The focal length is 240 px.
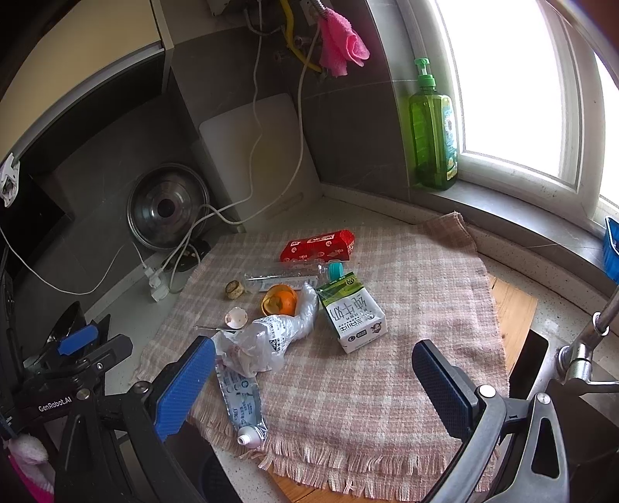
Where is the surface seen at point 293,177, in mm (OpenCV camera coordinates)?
(-54, -265, 657)

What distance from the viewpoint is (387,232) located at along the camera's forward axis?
503 mm

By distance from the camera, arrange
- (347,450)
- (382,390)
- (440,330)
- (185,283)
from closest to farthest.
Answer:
(347,450)
(382,390)
(440,330)
(185,283)

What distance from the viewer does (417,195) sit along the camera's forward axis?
473 millimetres

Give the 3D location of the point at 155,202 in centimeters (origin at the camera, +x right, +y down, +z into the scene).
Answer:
(-51.3, -21.5, 63.8)

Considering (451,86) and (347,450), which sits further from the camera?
(451,86)

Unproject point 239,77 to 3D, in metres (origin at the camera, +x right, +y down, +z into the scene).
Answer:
(-0.192, -0.504, 0.458)

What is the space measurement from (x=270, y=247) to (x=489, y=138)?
1.950 feet

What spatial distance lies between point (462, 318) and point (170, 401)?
34.6 centimetres

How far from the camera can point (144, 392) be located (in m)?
0.062

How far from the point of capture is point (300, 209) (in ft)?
2.364

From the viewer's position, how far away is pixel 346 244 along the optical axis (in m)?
0.425

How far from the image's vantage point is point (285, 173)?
64.7 cm

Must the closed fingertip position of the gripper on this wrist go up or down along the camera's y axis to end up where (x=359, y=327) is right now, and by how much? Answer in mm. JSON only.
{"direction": "down", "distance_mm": 38}

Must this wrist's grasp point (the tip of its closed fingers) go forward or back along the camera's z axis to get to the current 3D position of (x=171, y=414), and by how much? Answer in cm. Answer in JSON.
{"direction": "back", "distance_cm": 6.5}

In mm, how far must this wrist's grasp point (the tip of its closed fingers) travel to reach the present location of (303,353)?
220

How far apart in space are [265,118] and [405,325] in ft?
1.958

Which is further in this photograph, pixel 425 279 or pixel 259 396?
pixel 425 279

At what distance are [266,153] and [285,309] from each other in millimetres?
445

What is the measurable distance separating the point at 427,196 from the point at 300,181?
15.16 inches

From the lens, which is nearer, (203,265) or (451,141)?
(451,141)

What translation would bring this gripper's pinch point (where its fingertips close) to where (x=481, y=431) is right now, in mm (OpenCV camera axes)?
(49, 11, -86)

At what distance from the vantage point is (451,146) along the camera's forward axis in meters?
0.384

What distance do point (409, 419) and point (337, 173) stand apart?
24.41 inches

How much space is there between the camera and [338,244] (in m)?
0.428

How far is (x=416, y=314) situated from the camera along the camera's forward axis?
318mm

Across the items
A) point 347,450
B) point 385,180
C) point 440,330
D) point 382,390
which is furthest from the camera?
point 385,180
